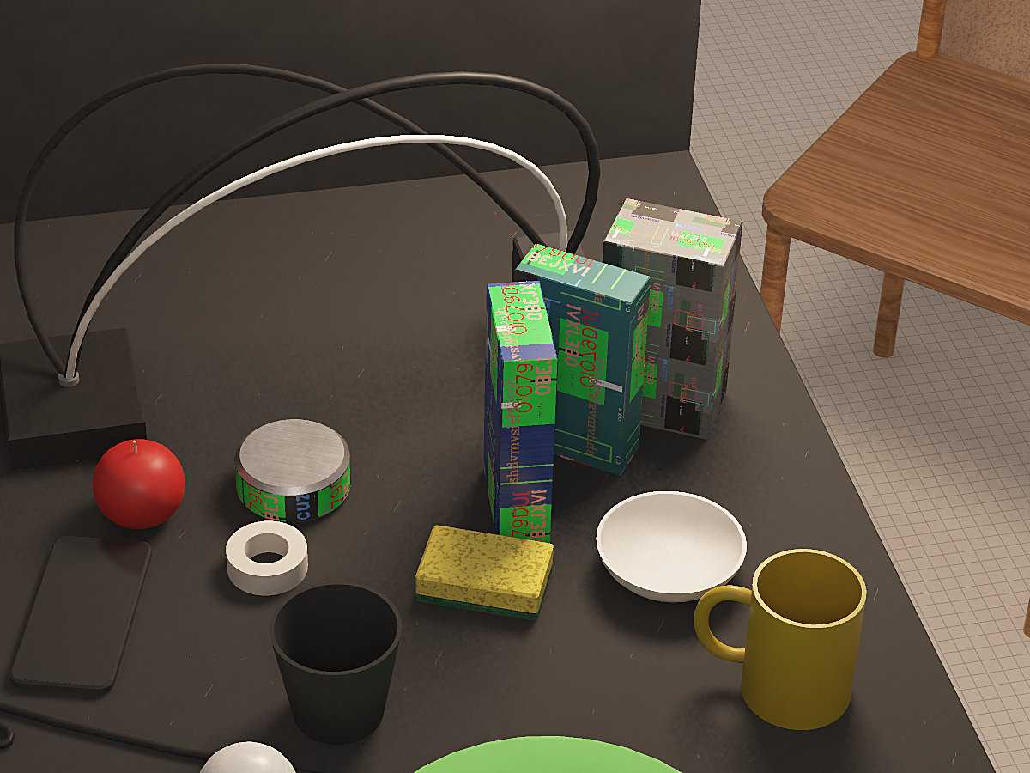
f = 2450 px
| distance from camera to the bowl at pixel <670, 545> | 1.78 meters |
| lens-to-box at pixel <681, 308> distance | 1.81 meters |
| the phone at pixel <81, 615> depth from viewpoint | 1.71 meters |
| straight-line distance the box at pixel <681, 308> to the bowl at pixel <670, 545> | 0.18 meters |
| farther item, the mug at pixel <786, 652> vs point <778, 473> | point <778, 473> |
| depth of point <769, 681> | 1.63 meters |
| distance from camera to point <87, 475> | 1.84 meters |
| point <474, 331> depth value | 1.98 meters |
